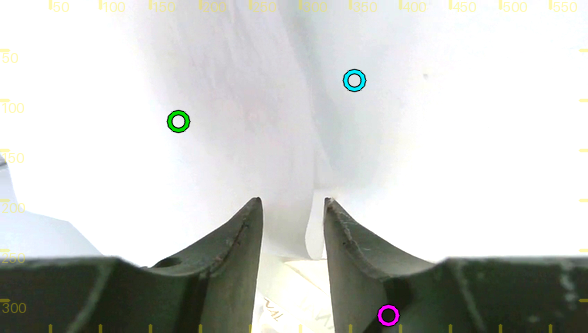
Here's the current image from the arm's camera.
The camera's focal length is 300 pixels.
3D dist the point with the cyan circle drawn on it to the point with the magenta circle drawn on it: 9.7 cm.
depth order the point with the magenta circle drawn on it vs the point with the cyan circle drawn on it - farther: The point with the cyan circle drawn on it.
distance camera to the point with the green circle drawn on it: 20.1 cm.
